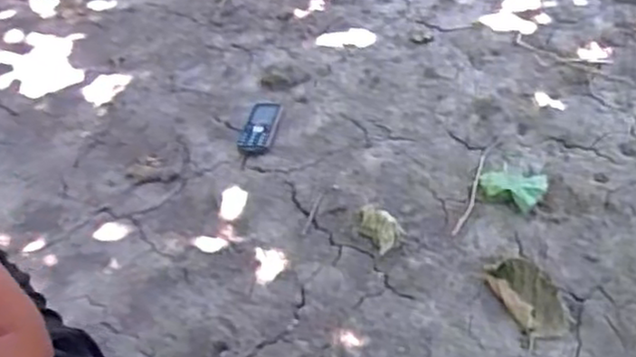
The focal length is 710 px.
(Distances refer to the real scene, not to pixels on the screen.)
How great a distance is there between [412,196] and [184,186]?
15.48 inches

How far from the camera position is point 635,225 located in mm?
963

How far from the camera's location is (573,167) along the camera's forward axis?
3.513ft

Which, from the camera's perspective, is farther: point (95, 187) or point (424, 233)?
point (95, 187)

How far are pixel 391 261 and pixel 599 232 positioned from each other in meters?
0.28

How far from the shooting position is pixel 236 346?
94.3 centimetres

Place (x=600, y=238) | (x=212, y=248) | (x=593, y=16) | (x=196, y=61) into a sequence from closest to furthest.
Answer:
1. (x=600, y=238)
2. (x=212, y=248)
3. (x=593, y=16)
4. (x=196, y=61)

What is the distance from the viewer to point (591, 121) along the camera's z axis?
114.1 cm

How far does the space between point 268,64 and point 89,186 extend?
0.43 metres

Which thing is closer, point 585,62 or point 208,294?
point 208,294

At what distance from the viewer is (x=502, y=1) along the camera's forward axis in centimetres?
154.1

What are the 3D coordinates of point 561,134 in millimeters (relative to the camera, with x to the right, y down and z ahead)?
(386, -70, 1132)

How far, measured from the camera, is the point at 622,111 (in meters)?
1.18

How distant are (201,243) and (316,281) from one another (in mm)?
218

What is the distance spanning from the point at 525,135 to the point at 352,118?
0.30 metres

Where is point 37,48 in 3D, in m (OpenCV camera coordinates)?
(-0.674, -0.313, 1.712)

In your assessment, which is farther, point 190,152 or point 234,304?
point 190,152

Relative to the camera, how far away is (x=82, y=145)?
1384 mm

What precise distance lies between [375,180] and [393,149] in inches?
3.08

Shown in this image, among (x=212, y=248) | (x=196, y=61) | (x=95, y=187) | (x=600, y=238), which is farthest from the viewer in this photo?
(x=196, y=61)

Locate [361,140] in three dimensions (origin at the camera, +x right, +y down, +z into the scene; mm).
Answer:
(73, -64, 1202)

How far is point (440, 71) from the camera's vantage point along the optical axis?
4.274 ft

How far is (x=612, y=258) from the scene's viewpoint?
3.035 ft
